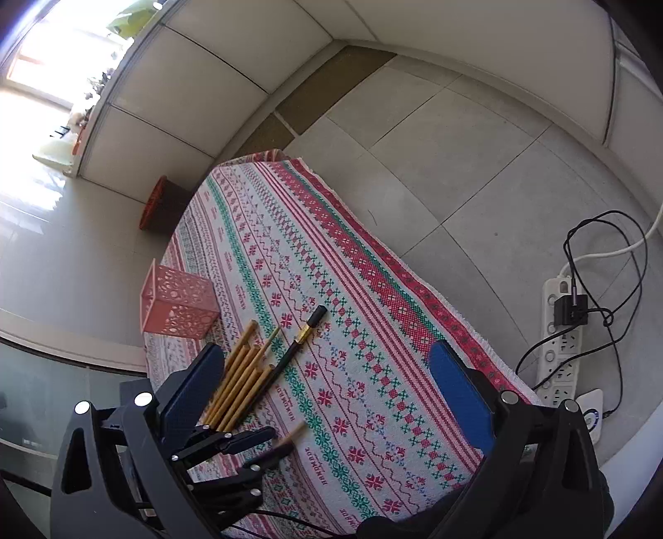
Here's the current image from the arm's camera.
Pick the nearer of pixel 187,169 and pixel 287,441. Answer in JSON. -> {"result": "pixel 287,441"}
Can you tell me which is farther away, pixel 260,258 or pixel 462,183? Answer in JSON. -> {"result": "pixel 462,183"}
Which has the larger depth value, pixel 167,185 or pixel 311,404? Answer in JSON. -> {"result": "pixel 167,185"}
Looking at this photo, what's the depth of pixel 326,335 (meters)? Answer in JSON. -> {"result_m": 0.218}
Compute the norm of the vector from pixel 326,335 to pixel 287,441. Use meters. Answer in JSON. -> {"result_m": 0.119}
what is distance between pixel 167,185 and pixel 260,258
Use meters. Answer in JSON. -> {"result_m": 0.901}
